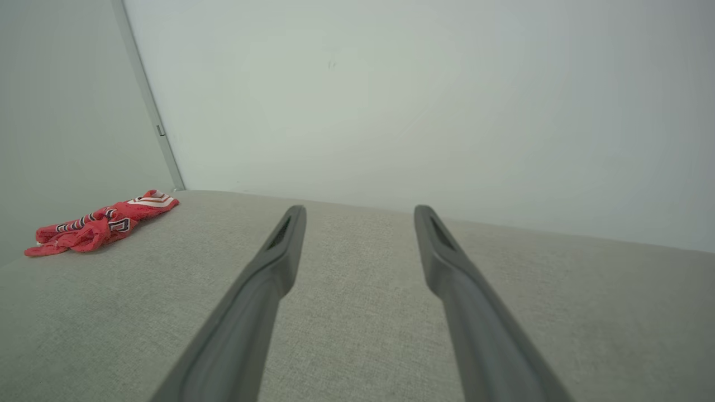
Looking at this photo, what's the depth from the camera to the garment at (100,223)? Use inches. About 16.0 in.
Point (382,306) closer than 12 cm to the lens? No.
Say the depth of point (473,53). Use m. About 0.502 m.
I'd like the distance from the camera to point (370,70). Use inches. 23.0 in or so.
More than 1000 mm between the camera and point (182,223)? No.
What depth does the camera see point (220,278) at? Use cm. It's 32.4 cm away.
